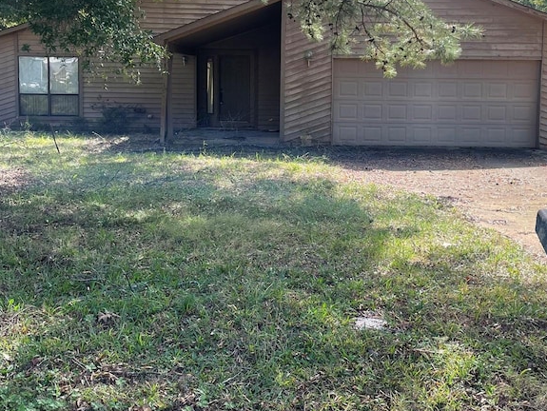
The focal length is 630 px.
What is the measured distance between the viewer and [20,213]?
6.83 metres

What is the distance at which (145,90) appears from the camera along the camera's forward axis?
17.9 metres

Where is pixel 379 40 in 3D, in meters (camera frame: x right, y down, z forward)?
(1.57, -2.44, 9.15)

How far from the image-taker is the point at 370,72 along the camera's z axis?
575 inches

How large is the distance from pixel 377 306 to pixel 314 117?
1074 cm

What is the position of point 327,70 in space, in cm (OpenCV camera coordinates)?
(127, -314, 1454)

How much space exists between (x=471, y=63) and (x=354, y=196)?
25.0 ft

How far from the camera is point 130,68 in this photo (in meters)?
8.20

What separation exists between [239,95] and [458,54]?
10.6m

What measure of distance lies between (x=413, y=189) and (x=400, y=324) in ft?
19.4

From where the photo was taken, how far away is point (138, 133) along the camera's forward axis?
56.7 feet

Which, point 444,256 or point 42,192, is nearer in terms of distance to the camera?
point 444,256

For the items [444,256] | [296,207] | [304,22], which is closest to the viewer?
[444,256]

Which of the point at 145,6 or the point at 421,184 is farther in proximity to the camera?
the point at 145,6

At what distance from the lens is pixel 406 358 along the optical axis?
355 centimetres

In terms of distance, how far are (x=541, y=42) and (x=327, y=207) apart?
9.23 meters

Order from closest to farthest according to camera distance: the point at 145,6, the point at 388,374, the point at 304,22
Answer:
1. the point at 388,374
2. the point at 304,22
3. the point at 145,6

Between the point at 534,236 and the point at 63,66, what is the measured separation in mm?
14607

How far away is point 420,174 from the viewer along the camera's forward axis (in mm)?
11492

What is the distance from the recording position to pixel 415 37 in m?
8.76

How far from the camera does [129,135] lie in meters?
16.8

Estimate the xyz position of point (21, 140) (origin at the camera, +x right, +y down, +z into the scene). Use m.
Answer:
(-5.66, -1.49, 14.47)
